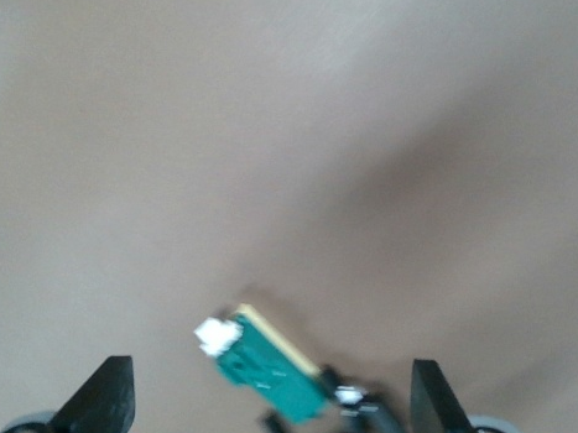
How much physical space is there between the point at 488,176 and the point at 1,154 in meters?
0.440

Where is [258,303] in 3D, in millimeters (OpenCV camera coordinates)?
(-29, 82, 459)

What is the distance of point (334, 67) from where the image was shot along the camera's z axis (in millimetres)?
372

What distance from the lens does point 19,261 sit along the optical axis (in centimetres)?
49.7

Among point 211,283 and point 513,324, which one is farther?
point 211,283

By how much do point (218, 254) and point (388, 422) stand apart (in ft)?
0.726

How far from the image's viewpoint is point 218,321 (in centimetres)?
47.4

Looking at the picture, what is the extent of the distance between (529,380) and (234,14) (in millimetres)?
409

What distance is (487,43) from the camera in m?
0.344

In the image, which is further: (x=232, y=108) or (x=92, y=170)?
(x=92, y=170)

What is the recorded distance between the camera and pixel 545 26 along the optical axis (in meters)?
0.332

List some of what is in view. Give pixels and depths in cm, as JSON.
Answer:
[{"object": "switch", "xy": [269, 368], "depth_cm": 44.2}]

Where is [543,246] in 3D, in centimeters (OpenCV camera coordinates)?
(21.1, 2.5, 38.7)

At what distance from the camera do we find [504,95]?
13.93 inches

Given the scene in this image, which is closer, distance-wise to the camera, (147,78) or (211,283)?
(147,78)

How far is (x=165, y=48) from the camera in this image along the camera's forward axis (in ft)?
1.294

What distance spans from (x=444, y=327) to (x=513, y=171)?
0.152m

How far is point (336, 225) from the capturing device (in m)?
0.417
